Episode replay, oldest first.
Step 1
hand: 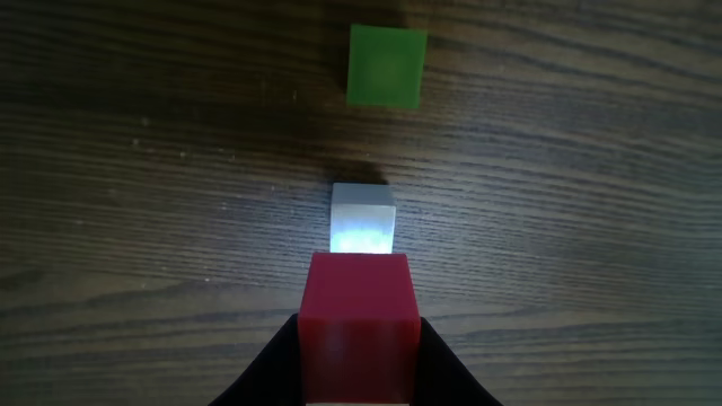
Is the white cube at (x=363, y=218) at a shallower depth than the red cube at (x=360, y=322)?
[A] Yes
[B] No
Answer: [B]
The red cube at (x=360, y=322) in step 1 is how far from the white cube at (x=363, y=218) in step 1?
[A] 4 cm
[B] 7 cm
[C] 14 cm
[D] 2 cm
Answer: [B]
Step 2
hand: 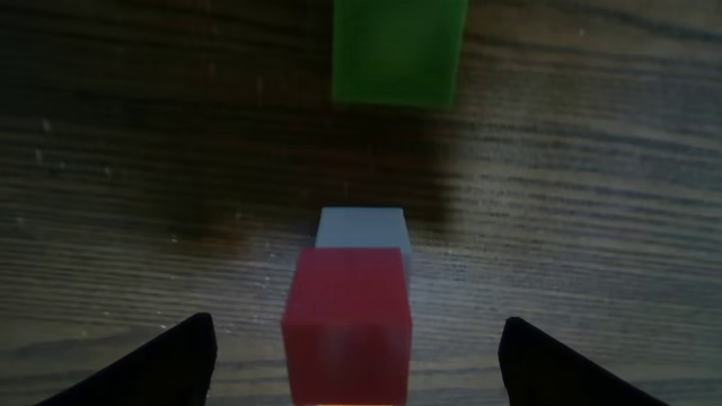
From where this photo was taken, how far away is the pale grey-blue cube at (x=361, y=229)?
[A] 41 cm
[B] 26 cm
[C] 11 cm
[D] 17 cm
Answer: [C]
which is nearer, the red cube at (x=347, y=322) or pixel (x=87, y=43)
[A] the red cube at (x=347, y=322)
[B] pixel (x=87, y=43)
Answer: [A]
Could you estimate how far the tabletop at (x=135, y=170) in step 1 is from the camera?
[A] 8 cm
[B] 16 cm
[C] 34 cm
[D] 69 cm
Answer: [B]
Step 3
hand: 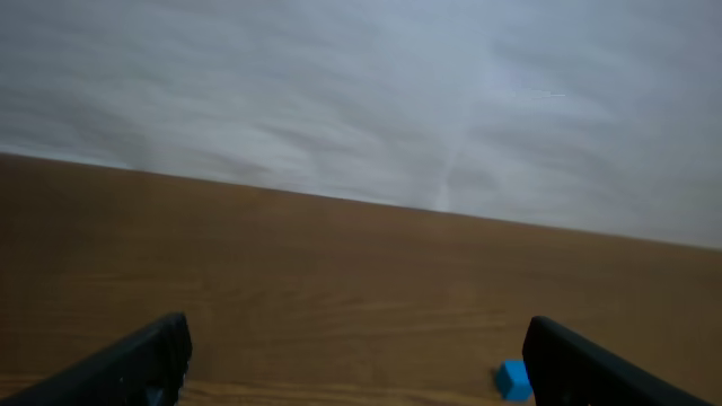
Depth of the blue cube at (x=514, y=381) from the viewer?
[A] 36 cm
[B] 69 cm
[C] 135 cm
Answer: [A]
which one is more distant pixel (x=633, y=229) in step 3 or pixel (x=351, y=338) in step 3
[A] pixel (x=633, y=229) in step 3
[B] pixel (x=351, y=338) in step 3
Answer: [A]
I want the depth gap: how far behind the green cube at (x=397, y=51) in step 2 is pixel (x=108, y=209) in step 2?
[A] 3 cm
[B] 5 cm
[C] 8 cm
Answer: [B]
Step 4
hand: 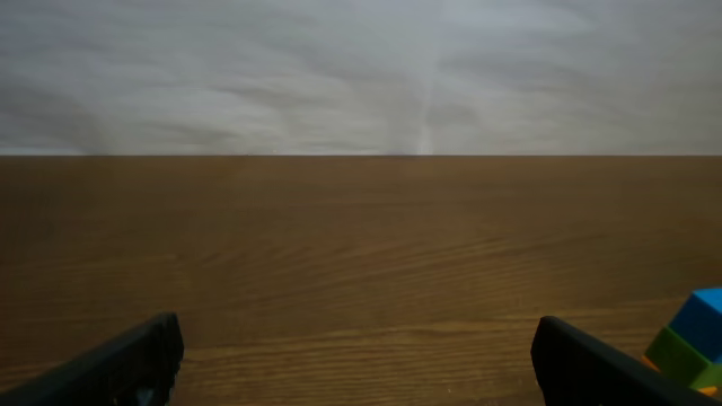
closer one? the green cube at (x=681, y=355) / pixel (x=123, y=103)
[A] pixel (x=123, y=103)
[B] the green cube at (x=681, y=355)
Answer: [B]
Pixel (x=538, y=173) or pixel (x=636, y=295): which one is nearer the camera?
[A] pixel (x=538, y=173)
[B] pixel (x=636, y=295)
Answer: [B]
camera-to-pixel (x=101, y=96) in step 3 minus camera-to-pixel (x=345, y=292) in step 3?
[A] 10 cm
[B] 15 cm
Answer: [A]
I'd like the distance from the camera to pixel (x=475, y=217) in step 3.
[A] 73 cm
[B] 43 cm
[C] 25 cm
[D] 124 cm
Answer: [A]
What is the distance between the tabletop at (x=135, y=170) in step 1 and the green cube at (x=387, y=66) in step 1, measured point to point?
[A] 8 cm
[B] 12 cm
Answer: [B]
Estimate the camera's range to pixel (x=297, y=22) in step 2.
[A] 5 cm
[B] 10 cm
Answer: [B]
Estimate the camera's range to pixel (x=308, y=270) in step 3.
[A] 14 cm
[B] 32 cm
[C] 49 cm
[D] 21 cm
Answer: [C]
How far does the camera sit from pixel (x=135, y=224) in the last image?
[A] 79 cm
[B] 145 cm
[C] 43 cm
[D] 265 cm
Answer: [C]
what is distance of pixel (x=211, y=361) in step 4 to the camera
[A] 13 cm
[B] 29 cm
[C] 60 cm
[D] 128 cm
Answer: [B]
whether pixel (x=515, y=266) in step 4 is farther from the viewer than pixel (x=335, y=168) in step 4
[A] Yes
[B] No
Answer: [B]
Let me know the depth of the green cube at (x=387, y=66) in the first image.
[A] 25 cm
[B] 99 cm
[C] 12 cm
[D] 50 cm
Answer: [C]
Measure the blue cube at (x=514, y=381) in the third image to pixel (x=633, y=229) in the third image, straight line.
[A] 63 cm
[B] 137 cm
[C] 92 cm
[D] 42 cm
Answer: [A]
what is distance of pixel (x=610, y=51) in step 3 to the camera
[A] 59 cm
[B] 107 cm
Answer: [A]
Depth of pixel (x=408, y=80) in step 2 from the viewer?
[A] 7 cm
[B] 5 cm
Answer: [A]
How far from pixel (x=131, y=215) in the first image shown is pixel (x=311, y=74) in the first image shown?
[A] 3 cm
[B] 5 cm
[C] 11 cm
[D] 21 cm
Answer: [C]
